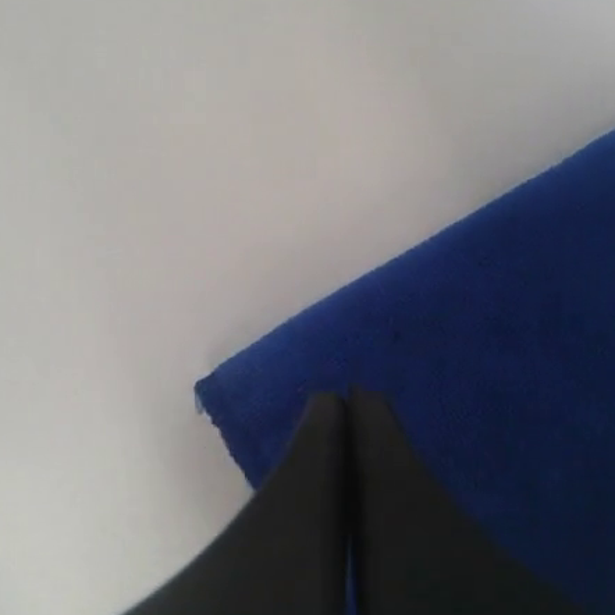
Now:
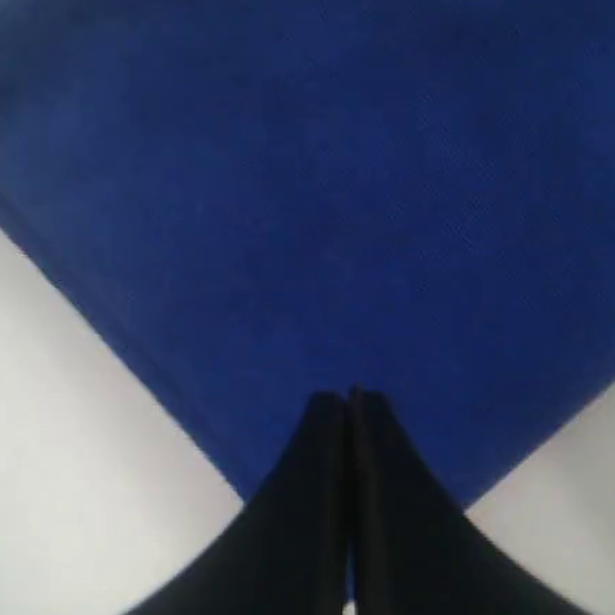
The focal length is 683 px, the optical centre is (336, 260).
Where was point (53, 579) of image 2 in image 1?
out of view
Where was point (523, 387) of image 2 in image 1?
out of view
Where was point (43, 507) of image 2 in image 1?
out of view
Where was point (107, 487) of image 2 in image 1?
out of view
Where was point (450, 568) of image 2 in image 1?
on the gripper
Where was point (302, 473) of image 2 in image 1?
on the gripper
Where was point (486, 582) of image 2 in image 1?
on the gripper
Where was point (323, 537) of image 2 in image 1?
on the gripper
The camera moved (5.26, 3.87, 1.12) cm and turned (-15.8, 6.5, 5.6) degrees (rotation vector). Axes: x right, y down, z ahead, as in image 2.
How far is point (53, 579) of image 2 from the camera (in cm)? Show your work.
Same point in image 1: out of view, so can't triangulate
Depth ≈ 18.3 cm
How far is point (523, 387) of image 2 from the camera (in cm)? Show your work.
Same point in image 1: out of view, so can't triangulate
Depth ≈ 18.2 cm
